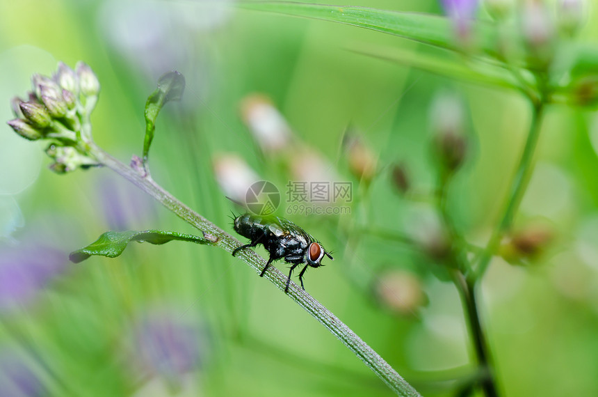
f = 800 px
Operator: How far is the green foliage seen at (123,240) from me, looking through this camera (cm)? Tell me briefly.
Robot: 5.4 cm, roughly.
Operator: camera to the flower bud seen at (449,131) distance pls
Use cm. Tell me briefly.
Robot: About 7.2 cm from the camera.
Operator: What is the true 3D distance from the black fly seen at (281,242) to the flower bud seen at (449,131) (cm)? Tell me briefly.
Robot: ~2.0 cm
Operator: Could you estimate how much farther the purple flower seen at (167,345) is from the camera than the black fly seen at (281,242) (cm)? Tell me briefly.
Robot: Roughly 2.3 cm.
Operator: Could you estimate how far the green leaf seen at (446,67) is from the camera (cm)? Tell me briefly.
Robot: Depth: 7.9 cm.
